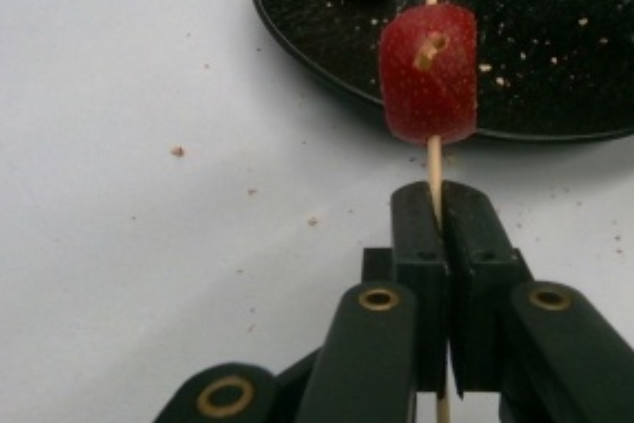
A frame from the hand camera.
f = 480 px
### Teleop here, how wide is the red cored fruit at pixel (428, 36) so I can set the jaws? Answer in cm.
Approx. 2 centimetres.

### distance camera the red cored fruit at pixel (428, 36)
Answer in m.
Approx. 0.08 metres.

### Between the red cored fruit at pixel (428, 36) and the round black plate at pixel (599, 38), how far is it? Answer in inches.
Approx. 7 inches.

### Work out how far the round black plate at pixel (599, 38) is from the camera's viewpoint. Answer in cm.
Approx. 22 centimetres.

